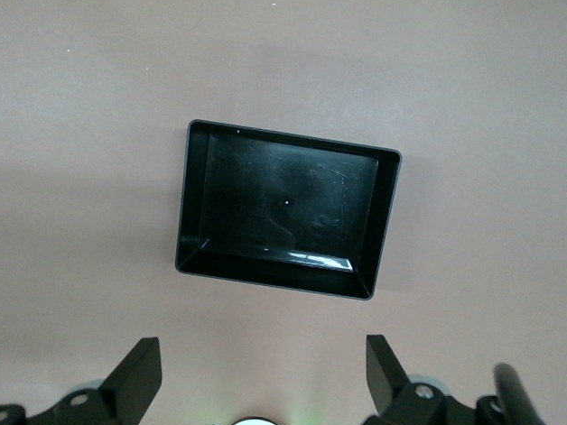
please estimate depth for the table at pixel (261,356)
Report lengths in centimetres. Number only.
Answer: 69.2
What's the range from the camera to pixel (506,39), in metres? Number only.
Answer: 0.564
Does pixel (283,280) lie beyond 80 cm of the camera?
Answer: nope
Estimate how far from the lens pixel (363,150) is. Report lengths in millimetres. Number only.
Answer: 563
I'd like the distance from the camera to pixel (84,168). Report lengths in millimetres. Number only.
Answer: 634
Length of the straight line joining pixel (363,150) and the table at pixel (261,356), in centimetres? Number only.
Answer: 44.4
